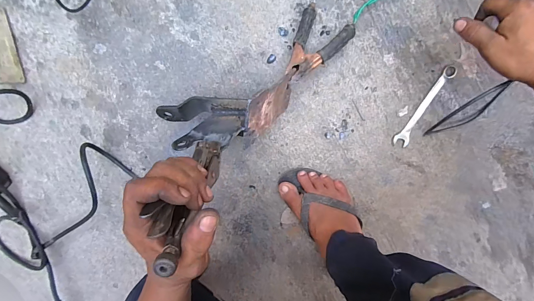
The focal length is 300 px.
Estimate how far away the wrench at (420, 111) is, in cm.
53.3
